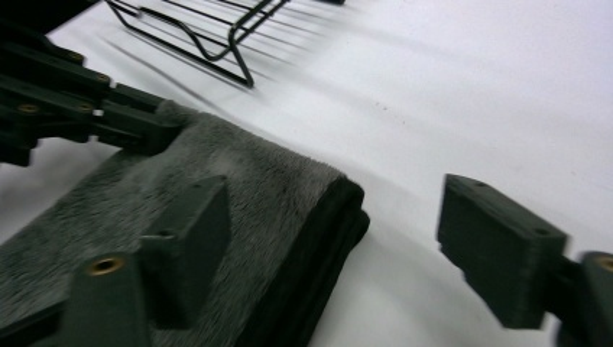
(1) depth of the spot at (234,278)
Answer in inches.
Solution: Depth: 4.3 inches.
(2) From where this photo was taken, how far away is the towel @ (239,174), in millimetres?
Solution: Around 142 millimetres.
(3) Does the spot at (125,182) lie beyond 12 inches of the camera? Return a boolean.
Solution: False
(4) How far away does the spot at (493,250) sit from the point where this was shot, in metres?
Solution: The depth is 0.071 metres.
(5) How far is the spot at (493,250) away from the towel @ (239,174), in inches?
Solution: About 4.1 inches apart.
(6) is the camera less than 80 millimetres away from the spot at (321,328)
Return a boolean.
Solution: False
